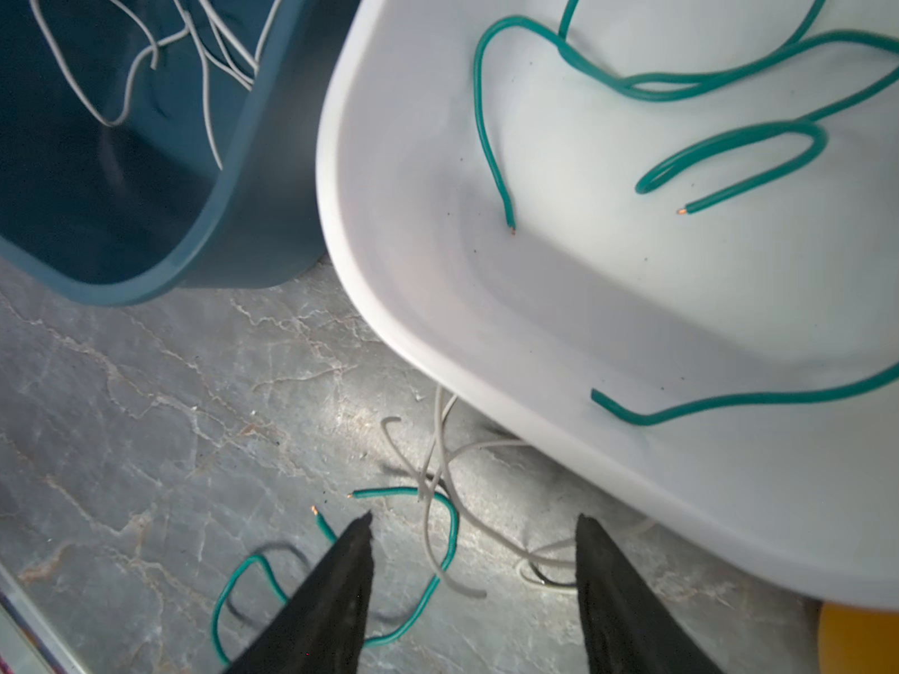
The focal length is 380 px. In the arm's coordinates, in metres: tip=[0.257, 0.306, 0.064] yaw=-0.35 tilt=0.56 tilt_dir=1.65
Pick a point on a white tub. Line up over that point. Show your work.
White tub: pixel (790, 288)
Where the gripper would land: (503, 469)
Error right in the picture ≈ 0.093 m
Error up in the picture ≈ 0.062 m
Picture right, in the arm's axes = (cos(yaw), sin(yaw)) = (cos(-0.35), sin(-0.35)) = (0.939, -0.343)
Picture up, in the arm's axes = (-sin(yaw), cos(yaw)) = (0.343, 0.939)
Move = error right · picture right + error up · picture up = 0.093 · (0.939, -0.343) + 0.062 · (0.343, 0.939) = (0.109, 0.026) m
Goal = tip + move = (0.257, 0.306) + (0.109, 0.026) = (0.366, 0.332) m
Length of the move = √(0.109² + 0.026²) = 0.112 m
Lined up already (within 0.02 m)? 0.112 ≥ 0.02, so no
